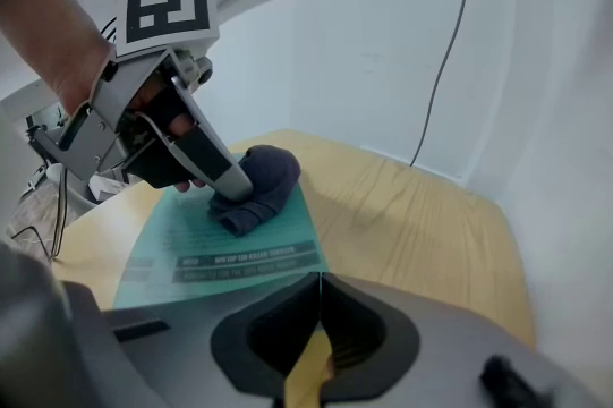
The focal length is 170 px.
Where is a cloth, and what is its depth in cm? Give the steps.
Location: (258, 184)
Endpoints: (226, 230), (287, 151)
Size in pixels = √((287 − 226)² + (230 − 151)²) = 100 px
True size ≈ 9.5 cm
Distance = focal length × true size ÷ size in pixels = 170 × 9.5 ÷ 100 = 16.1 cm
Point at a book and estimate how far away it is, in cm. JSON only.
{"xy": [222, 240], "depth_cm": 12.9}
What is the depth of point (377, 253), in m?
0.174
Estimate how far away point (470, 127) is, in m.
0.350
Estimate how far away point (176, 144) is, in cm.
9.1
